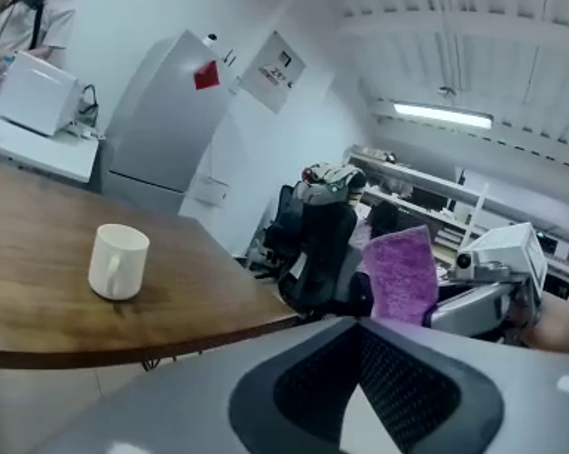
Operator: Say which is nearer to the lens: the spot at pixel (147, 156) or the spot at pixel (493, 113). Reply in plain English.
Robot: The spot at pixel (147, 156) is closer to the camera.
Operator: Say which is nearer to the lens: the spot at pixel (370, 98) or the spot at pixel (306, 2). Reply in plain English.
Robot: The spot at pixel (306, 2) is closer to the camera.
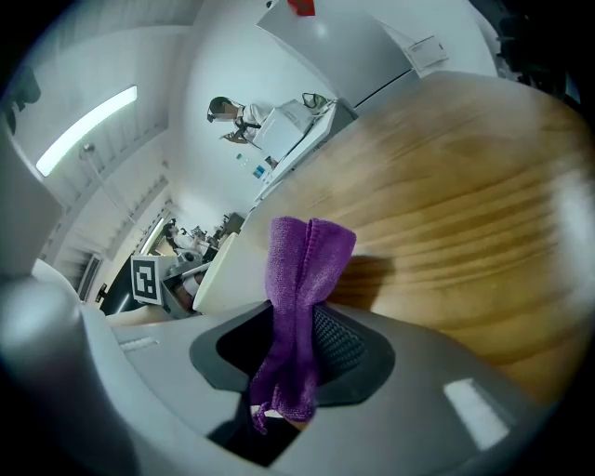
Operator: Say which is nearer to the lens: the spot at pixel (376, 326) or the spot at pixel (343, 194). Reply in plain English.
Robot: The spot at pixel (376, 326) is closer to the camera.
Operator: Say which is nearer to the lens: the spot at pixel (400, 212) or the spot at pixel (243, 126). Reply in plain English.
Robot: The spot at pixel (400, 212) is closer to the camera.
